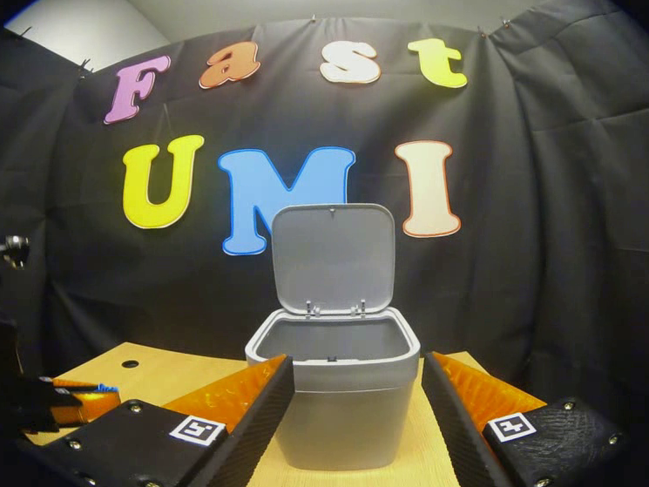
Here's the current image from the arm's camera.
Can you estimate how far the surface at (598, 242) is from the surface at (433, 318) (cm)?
52.3 cm

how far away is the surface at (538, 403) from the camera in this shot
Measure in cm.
6.7 cm

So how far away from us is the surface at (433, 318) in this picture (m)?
0.688 m

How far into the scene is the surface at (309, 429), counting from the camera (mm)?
274 mm

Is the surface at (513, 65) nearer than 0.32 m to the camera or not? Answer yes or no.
No

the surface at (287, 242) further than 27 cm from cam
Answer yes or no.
Yes

